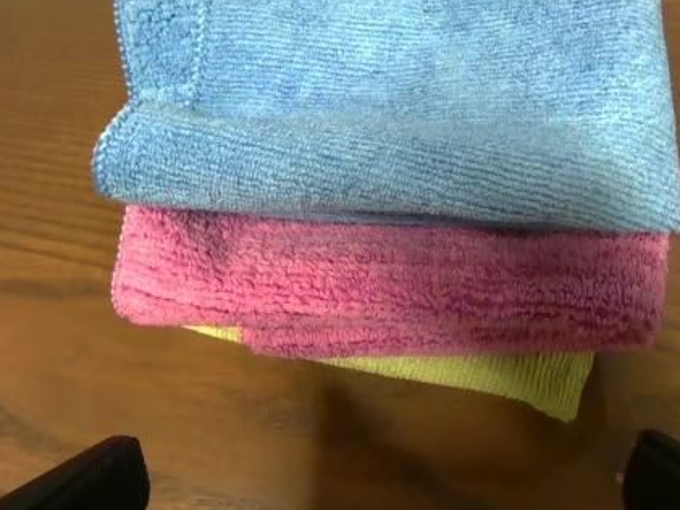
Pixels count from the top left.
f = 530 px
**Question:** Shift needed to aim at the blue cloth at (448, 102), excluding any forward motion?
**Answer:** Slide 2.0 centimetres to the right and 5.2 centimetres up.

**Question:** how to center the jaws on the pink-magenta cloth at (333, 289)? left or right, up or down, how much
**Answer:** 1.1 centimetres to the left and 0.5 centimetres up.

**Question:** How far would my fingertips travel in a straight line to get to the yellow cloth at (538, 378)?
**Answer:** Around 8.5 centimetres, I'd say.

**Question:** How far ahead of your fingertips is the blue cloth at (448, 102), counting only the way the gripper faces?
**Answer:** 7.5 centimetres ahead.

**Question:** Along the approach axis only, how far from the fingertips to the pink-magenta cloth at (333, 289)?
**Answer:** Estimated 5.6 centimetres.

